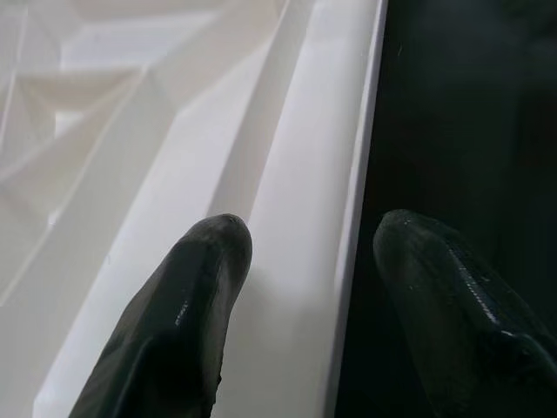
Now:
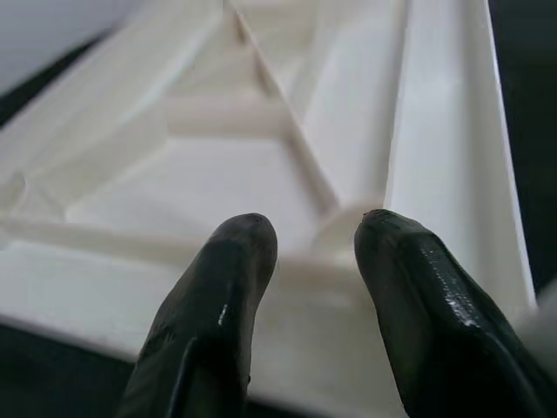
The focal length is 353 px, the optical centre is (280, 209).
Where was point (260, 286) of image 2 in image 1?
on the gripper
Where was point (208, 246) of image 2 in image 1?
on the gripper
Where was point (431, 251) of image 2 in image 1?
on the gripper
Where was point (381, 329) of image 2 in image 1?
on the gripper
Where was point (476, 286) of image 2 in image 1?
on the gripper
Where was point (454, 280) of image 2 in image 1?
on the gripper
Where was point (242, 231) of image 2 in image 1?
on the gripper
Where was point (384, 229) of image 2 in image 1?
on the gripper
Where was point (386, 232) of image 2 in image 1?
on the gripper
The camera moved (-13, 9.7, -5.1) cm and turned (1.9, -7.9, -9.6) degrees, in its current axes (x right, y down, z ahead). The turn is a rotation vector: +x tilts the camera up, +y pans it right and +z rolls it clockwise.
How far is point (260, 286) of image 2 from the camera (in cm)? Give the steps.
In image 1: it moves with the camera, so can't triangulate
Depth by eye: about 7.7 cm
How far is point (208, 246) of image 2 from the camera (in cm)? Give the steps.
In image 1: it moves with the camera, so can't triangulate
Depth by eye: about 7.4 cm
